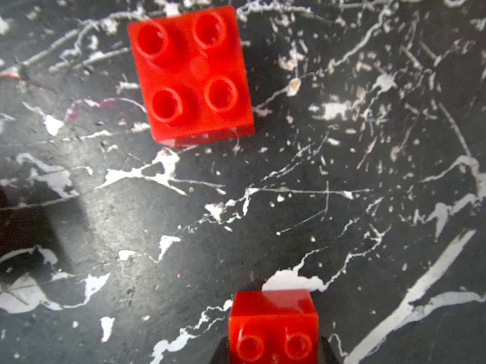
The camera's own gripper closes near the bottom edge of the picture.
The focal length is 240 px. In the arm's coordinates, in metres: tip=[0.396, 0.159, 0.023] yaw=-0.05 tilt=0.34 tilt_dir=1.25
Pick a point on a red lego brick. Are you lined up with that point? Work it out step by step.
Red lego brick: pixel (186, 49)
Going straight down, the gripper lands at: (278, 350)
Offset right in the picture ~ -0.029 m
Offset up in the picture ~ 0.098 m
Picture right, in the arm's axes = (cos(yaw), sin(yaw)) = (cos(-0.05), sin(-0.05)) = (0.999, -0.050)
Picture up, in the arm's axes = (-sin(yaw), cos(yaw)) = (0.050, 0.999)
Move = offset right * picture right + offset up * picture up = -0.029 * (0.999, -0.050) + 0.098 * (0.050, 0.999) = (-0.024, 0.099) m
New position = tip + move = (0.396, 0.159) + (-0.024, 0.099) = (0.372, 0.258) m
Length of the move = sqrt((-0.024)**2 + 0.099**2) = 0.102 m
Lined up (within 0.02 m)? 0.102 >= 0.02, so no
